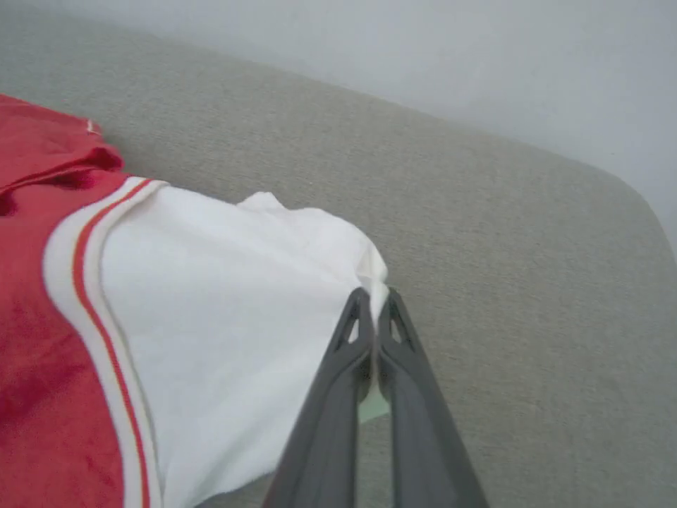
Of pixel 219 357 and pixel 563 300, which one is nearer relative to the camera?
pixel 219 357

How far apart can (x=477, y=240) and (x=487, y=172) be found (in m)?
0.087

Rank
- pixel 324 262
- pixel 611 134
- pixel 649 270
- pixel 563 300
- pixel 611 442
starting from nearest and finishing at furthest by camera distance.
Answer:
1. pixel 324 262
2. pixel 611 442
3. pixel 563 300
4. pixel 649 270
5. pixel 611 134

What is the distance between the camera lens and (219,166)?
259mm

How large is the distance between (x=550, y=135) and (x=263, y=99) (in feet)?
1.201

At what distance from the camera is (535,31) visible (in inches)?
14.01

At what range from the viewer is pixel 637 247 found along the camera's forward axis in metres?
0.305

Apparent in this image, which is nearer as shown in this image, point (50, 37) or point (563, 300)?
point (563, 300)

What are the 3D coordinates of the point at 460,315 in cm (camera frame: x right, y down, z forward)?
(8.5, 4.2, 23.1)

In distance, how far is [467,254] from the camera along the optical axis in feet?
0.857

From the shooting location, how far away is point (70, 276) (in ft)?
0.517

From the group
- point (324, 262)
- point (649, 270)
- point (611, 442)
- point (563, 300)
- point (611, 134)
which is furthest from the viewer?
point (611, 134)

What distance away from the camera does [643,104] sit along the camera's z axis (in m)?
0.374

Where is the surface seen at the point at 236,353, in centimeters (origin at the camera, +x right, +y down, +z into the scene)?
(-4.4, 4.3, 15.2)

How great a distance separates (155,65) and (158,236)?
0.702 feet

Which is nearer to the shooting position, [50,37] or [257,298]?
[257,298]

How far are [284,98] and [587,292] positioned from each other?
0.307 meters

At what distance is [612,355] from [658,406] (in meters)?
0.048

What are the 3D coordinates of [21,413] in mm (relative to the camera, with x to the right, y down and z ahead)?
(-134, 68, 151)

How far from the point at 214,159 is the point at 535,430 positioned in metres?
0.282

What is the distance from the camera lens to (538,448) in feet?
0.622

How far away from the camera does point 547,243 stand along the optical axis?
284 mm

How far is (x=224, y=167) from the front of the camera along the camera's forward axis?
0.259 m
